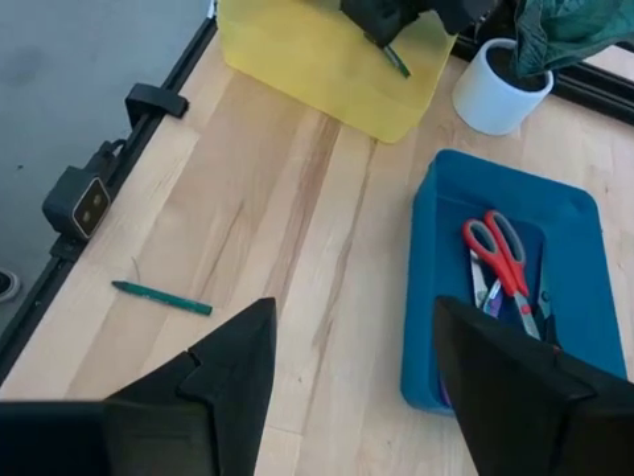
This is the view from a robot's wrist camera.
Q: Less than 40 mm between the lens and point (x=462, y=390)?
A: no
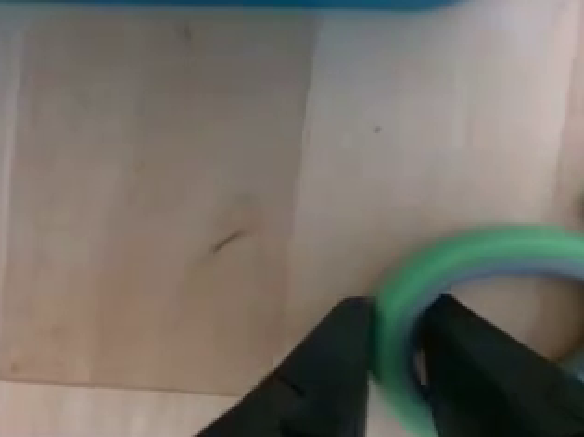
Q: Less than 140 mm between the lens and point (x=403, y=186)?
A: yes
